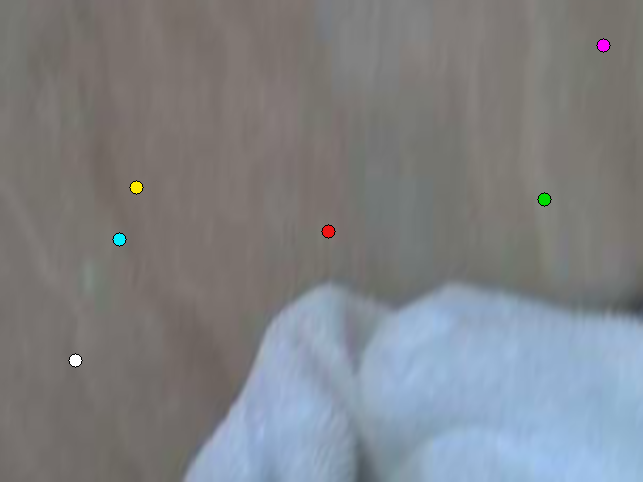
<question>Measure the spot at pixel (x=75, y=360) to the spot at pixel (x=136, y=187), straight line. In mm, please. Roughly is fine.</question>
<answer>Approximately 77 mm.</answer>
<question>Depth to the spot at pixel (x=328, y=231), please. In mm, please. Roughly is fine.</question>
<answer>Approximately 317 mm.</answer>
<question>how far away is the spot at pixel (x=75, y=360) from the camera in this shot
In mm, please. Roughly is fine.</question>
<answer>Approximately 320 mm.</answer>
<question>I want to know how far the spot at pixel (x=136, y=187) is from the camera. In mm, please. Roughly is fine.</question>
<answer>Approximately 293 mm.</answer>
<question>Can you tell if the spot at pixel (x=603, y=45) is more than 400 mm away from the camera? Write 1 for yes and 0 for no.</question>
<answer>0</answer>
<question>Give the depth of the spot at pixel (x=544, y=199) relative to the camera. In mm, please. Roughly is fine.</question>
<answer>Approximately 331 mm.</answer>
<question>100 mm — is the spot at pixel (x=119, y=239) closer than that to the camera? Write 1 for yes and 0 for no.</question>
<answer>0</answer>
